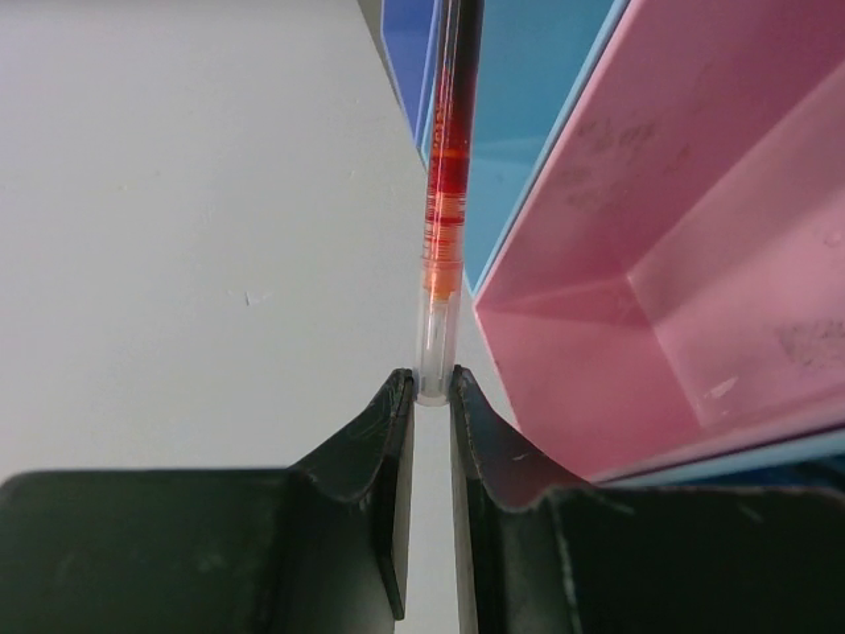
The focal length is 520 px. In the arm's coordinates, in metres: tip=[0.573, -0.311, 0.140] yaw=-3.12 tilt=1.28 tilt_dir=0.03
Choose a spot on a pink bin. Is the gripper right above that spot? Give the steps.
Pink bin: pixel (662, 304)
Going straight down, the gripper lands at: (731, 306)
Offset right in the image ~ -0.023 m
Offset up in the image ~ -0.022 m
Image right, in the arm's axes = (cos(yaw), sin(yaw)) = (cos(-3.12), sin(-3.12)) = (-1.000, -0.022)
Image up, in the arm's axes = (-sin(yaw), cos(yaw)) = (0.022, -1.000)
Move = offset right * image right + offset up * image up = -0.023 * (-1.000, -0.022) + (-0.022) * (0.022, -1.000) = (0.023, 0.023) m
New position = tip + move = (0.573, -0.311) + (0.023, 0.023) = (0.596, -0.288) m
Distance to move = sqrt(0.023**2 + 0.023**2) = 0.033 m
Lined up (within 0.02 m)? 0.033 >= 0.02, so no
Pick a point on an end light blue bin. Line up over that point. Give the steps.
End light blue bin: pixel (405, 45)
Going straight down, the gripper lands at: (731, 306)
Offset right in the image ~ -0.171 m
Offset up in the image ~ 0.023 m
Image right, in the arm's axes = (cos(yaw), sin(yaw)) = (cos(-3.12), sin(-3.12)) = (-1.000, -0.022)
Image up, in the arm's axes = (-sin(yaw), cos(yaw)) = (0.022, -1.000)
Move = offset right * image right + offset up * image up = -0.171 * (-1.000, -0.022) + 0.023 * (0.022, -1.000) = (0.172, -0.019) m
New position = tip + move = (0.573, -0.311) + (0.172, -0.019) = (0.745, -0.330) m
Distance to move = sqrt(0.172**2 + (-0.019)**2) = 0.173 m
Already lined up (within 0.02 m)? 0.173 >= 0.02, so no
